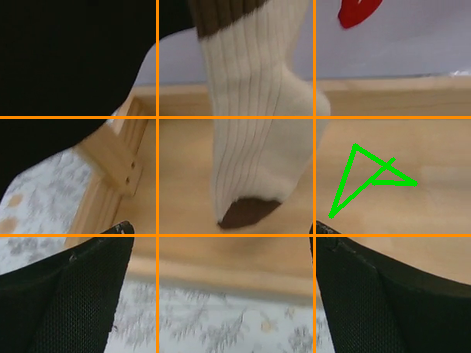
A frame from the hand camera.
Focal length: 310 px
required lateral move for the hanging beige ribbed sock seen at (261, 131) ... right
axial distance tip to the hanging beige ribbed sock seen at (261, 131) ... 5.2 centimetres
